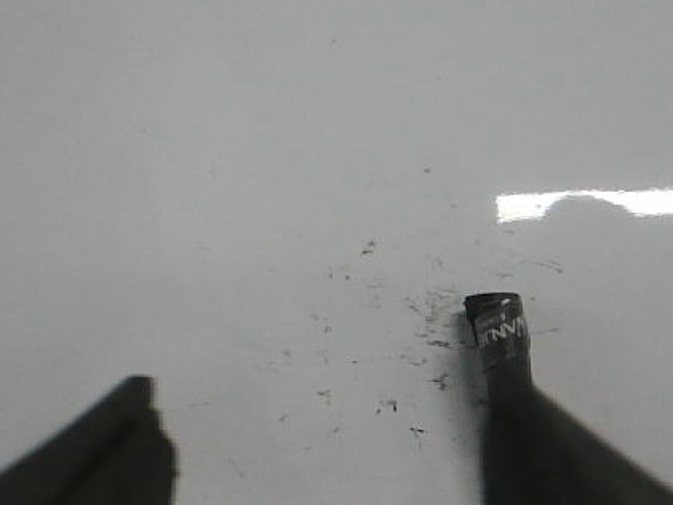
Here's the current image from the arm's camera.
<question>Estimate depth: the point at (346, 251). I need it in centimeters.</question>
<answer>33.5 cm</answer>
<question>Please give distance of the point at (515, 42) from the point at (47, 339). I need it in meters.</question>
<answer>0.241 m</answer>
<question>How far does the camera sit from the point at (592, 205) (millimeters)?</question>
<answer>322 mm</answer>
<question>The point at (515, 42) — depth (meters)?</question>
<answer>0.324 m</answer>
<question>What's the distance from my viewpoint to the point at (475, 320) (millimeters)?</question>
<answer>310 mm</answer>
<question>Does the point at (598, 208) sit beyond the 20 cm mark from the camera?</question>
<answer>yep</answer>
